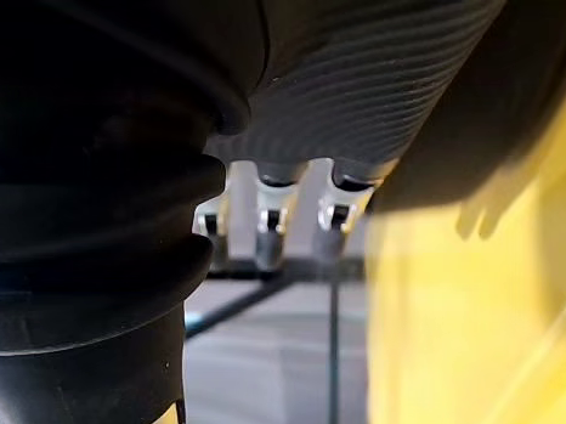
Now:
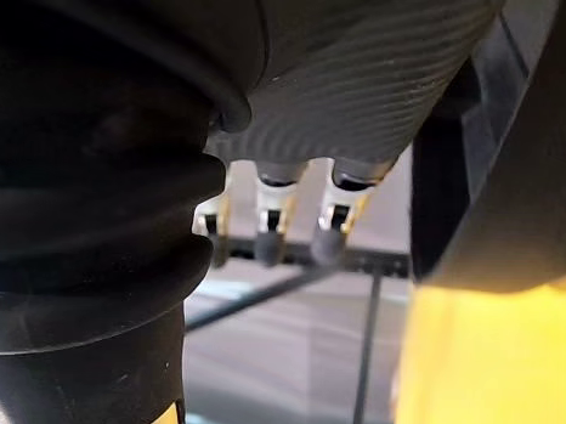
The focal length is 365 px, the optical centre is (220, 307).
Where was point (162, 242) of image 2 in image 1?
on the gripper
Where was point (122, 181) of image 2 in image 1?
on the gripper
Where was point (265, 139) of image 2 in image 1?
on the gripper
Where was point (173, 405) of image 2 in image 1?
on the gripper
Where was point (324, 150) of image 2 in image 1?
on the gripper
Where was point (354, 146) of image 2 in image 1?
on the gripper
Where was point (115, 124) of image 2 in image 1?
on the gripper
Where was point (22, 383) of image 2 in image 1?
on the gripper
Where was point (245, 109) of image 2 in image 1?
on the gripper
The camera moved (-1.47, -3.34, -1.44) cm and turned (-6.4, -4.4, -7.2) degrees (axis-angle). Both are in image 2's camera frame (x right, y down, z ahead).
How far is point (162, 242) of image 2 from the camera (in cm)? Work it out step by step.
Same point in image 1: it moves with the camera, so can't triangulate
Depth: about 6.6 cm
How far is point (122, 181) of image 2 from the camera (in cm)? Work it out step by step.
Same point in image 1: it moves with the camera, so can't triangulate
Depth: about 5.5 cm
